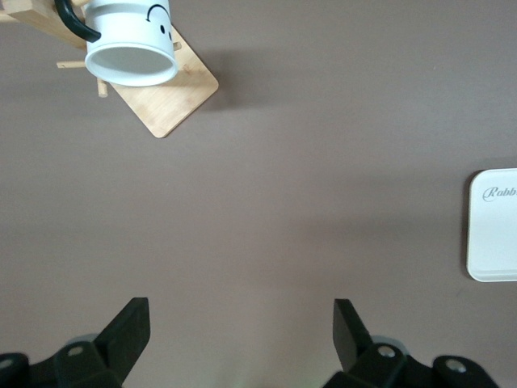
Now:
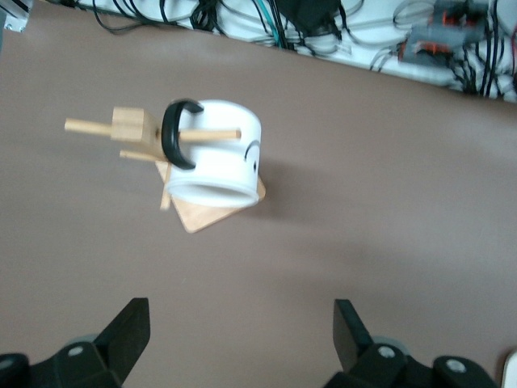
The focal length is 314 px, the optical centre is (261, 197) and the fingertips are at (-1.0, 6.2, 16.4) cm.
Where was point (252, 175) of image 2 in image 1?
[162, 36]
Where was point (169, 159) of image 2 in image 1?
[78, 36]
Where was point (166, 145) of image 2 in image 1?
[63, 15]
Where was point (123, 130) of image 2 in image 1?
[14, 4]
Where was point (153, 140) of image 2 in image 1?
[50, 12]
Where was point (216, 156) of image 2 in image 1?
[117, 19]
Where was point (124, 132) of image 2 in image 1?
[16, 6]
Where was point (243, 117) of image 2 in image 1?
out of view
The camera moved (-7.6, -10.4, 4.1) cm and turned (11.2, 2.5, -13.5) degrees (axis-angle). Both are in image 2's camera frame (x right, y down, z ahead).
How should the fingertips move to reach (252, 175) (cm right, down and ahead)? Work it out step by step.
Same point in image 1: (162, 36)
Lens distortion: small
With the camera's turn undone = (162, 36) rotated by (-11.2, -2.5, 13.5) degrees = (186, 87)
Parallax in y = 87 - 175 = -88 px
Pixels from centre = 87 - 197 = -110 px
Depth = (focal length * move down - pixels from centre * move ahead) / parallax = (314 * (-10.4) - (-110) * 4.1) / (-88) = (-3265.6 - (-451)) / (-88) = -2814.6 / (-88) = 32.0 cm
Right of the camera = (x - centre x) * depth / focal length = (252 - 261) * 32.0 / 314 = -0.9 cm
Down from the camera = (y - centre y) * depth / focal length = (175 - 197) * 32.0 / 314 = -2.2 cm
From the fingertips = (right, down, depth) - fingertips = (-0.9, -2.2, 32.0) - (-1.0, 6.2, 16.4) = (0.1, -8.4, 15.6) cm
Is that point where the fingertips would close? no
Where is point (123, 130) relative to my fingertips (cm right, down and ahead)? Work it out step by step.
Same point in image 1: (14, 4)
Lens distortion: small
With the camera's turn undone = (14, 4) rotated by (-11.2, -2.5, 13.5) degrees = (61, 28)
Parallax in y = 28 - 130 = -102 px
Pixels from centre = 28 - 197 = -169 px
Depth = (focal length * move down - pixels from centre * move ahead) / parallax = (314 * (-10.4) - (-169) * 4.1) / (-102) = (-3265.6 - (-692.9)) / (-102) = -2572.7 / (-102) = 25.2 cm
Right of the camera = (x - centre x) * depth / focal length = (123 - 261) * 25.2 / 314 = -11.1 cm
Down from the camera = (y - centre y) * depth / focal length = (130 - 197) * 25.2 / 314 = -5.4 cm
From the fingertips = (right, down, depth) - fingertips = (-11.1, -5.4, 25.2) - (-1.0, 6.2, 16.4) = (-10.1, -11.6, 8.8) cm
Is that point where the fingertips would close? no
